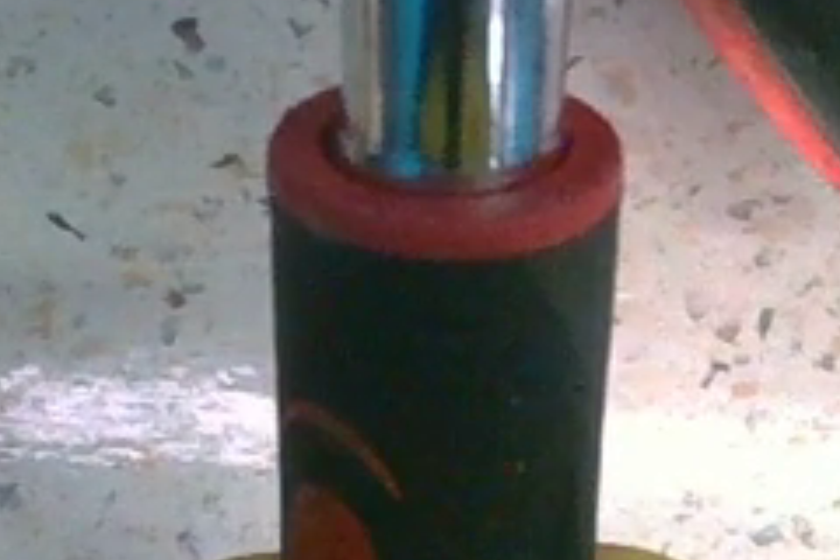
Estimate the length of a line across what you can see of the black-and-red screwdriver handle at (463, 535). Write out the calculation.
Real size: about 1.7 cm
Edge pixels: (284, 530), (592, 539)
Size in the image = sqrt((592 - 284)^2 + (539 - 530)^2) = 308 px
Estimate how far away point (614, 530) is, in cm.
14.1
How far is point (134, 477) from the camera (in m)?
0.131
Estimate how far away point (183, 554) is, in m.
0.134
